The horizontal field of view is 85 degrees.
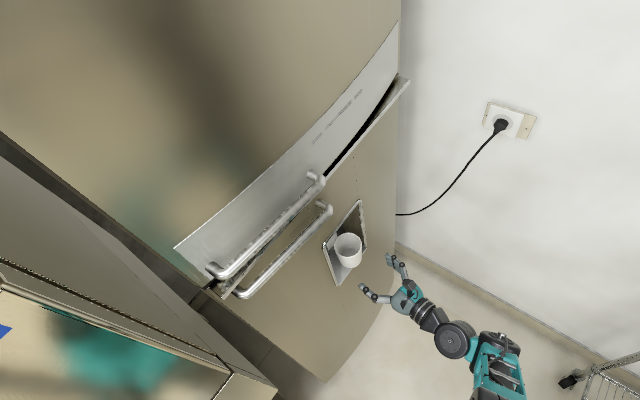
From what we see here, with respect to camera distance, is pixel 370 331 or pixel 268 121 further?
pixel 370 331

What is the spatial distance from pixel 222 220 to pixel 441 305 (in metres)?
1.567

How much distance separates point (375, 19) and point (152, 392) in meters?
0.640

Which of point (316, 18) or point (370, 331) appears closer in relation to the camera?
point (316, 18)

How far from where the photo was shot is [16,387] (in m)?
0.308

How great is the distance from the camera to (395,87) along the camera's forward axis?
0.741 m

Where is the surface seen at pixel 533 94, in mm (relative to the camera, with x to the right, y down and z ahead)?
(498, -246, 817)

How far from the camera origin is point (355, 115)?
631 millimetres

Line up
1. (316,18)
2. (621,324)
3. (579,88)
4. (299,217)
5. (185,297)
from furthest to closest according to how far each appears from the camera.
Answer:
1. (185,297)
2. (621,324)
3. (579,88)
4. (299,217)
5. (316,18)

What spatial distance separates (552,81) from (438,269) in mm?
1213

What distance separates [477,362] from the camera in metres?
0.656

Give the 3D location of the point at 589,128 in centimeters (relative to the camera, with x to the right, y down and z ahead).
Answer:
(61.1, -16.2, 79.4)

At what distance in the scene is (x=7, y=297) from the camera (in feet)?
0.880

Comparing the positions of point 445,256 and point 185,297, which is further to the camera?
point 185,297

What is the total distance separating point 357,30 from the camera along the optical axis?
0.527 metres

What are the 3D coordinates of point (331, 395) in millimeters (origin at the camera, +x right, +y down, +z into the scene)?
(53, 908, 1628)

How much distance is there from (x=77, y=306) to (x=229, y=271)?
0.197m

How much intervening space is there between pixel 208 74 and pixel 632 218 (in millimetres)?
1075

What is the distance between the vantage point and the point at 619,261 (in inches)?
40.47

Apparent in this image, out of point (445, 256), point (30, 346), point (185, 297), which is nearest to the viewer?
point (30, 346)

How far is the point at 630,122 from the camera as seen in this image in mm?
732

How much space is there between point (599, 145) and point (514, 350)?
0.519m

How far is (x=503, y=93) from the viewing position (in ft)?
2.831
